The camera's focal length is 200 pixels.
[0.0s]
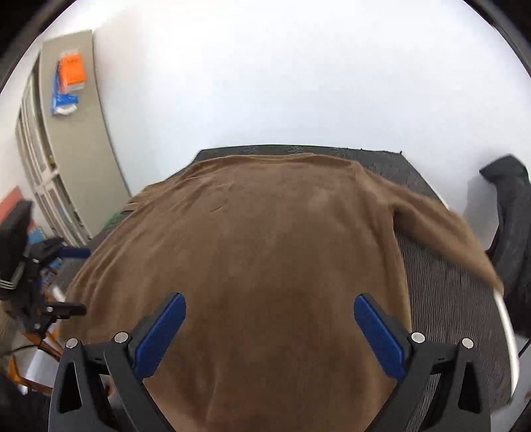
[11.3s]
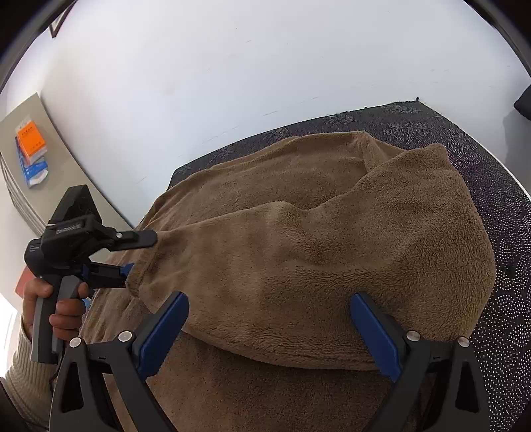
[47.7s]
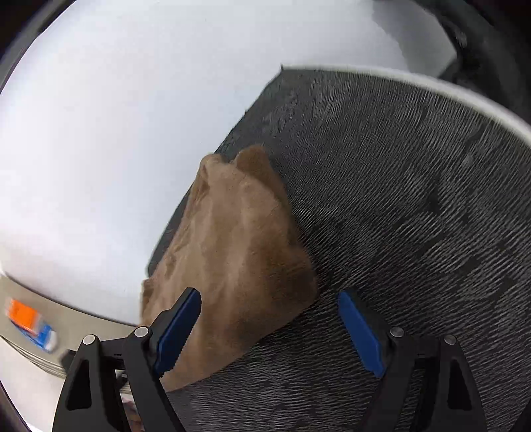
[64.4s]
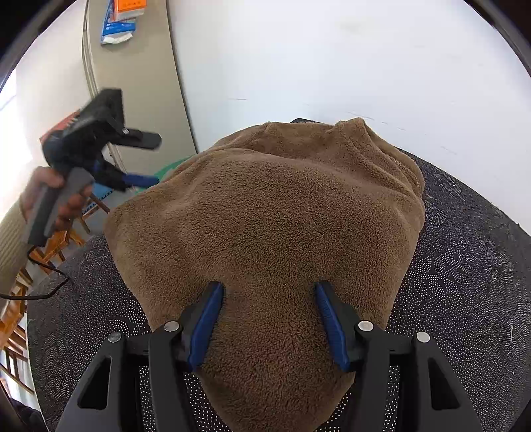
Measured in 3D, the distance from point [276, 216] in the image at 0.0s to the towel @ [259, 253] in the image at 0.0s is 64 millimeters.
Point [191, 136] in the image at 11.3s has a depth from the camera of 584 millimeters.
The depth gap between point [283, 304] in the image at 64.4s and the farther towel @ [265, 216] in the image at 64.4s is 27 millimeters.
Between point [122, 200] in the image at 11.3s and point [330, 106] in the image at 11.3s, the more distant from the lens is point [122, 200] in the image at 11.3s.
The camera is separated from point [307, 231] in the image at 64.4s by 130 millimeters.
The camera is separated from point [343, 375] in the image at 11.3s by 92 millimeters.
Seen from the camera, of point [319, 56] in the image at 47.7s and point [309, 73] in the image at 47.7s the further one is point [319, 56] in the image at 47.7s.
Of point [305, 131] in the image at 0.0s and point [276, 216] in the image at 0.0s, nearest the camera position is point [276, 216] in the image at 0.0s.
